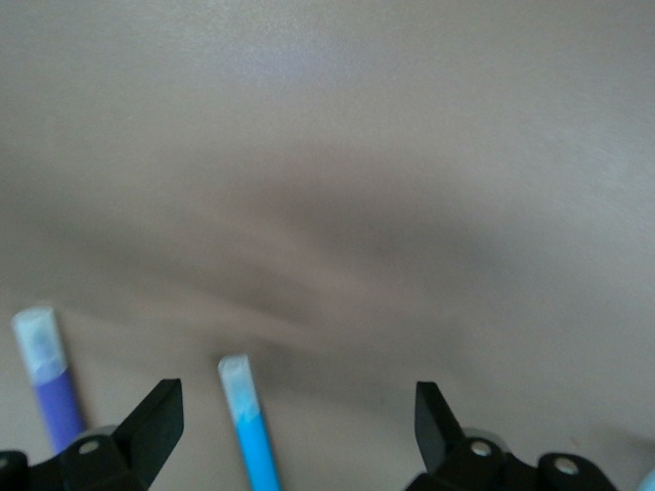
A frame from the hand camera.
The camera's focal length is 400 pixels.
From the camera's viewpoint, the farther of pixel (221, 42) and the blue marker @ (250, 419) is the blue marker @ (250, 419).
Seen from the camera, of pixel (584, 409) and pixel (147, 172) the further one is pixel (584, 409).
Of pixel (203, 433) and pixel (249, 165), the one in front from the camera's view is pixel (249, 165).
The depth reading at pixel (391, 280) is 0.198 metres.
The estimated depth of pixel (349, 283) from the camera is 0.198 metres.
